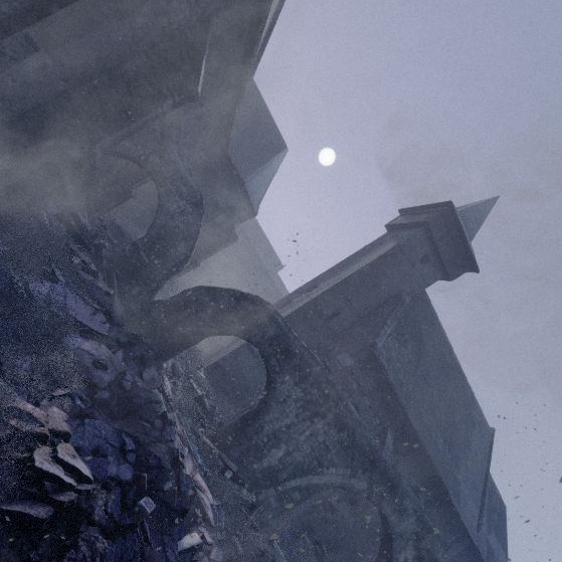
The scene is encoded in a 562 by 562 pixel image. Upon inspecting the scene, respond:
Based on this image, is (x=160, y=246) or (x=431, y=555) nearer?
(x=160, y=246)

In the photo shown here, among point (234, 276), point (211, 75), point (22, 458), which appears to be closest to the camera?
point (22, 458)

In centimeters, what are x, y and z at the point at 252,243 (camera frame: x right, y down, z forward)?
(-368, -471, 4183)

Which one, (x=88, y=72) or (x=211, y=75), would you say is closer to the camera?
(x=88, y=72)

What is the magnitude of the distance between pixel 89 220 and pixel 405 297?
593 inches

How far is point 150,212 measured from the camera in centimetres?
1912

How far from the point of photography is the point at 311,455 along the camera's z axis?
9.93 metres

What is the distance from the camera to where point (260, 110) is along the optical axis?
2299 centimetres

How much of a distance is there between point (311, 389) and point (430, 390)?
10.8 m

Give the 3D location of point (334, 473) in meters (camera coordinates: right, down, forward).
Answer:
(1.70, 6.17, 10.09)

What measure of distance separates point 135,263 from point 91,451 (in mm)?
6447

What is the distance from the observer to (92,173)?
10.8 meters

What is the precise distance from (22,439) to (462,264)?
65.2 ft

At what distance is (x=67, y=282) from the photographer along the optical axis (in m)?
7.12

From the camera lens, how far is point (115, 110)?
7015 mm

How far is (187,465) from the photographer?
7733mm

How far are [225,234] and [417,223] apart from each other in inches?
472

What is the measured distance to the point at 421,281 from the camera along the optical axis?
17785 millimetres

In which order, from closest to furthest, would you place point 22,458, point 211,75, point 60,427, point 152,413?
point 22,458 < point 60,427 < point 152,413 < point 211,75

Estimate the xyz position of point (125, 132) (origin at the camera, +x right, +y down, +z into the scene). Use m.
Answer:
(-3.51, -3.33, 7.31)

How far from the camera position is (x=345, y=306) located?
1675 cm

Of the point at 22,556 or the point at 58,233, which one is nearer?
the point at 22,556

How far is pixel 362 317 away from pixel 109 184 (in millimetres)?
12934
